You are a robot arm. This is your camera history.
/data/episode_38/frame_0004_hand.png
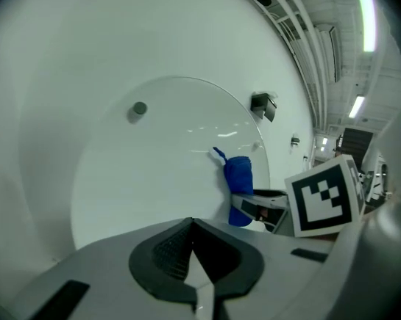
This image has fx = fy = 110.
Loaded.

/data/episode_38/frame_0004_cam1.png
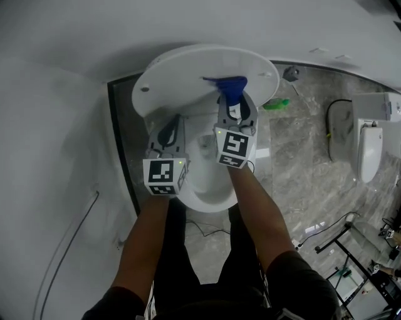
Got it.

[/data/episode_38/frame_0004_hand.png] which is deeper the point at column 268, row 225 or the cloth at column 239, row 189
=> the cloth at column 239, row 189
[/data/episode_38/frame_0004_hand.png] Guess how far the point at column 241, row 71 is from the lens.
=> 542 millimeters
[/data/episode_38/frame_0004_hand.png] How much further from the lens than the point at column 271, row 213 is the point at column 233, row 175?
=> 73 millimeters
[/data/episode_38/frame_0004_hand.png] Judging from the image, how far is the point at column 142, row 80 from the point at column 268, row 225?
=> 496 millimeters
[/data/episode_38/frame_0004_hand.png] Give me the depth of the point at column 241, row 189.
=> 197 millimeters
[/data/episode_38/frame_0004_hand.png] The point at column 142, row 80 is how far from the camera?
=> 300 millimeters
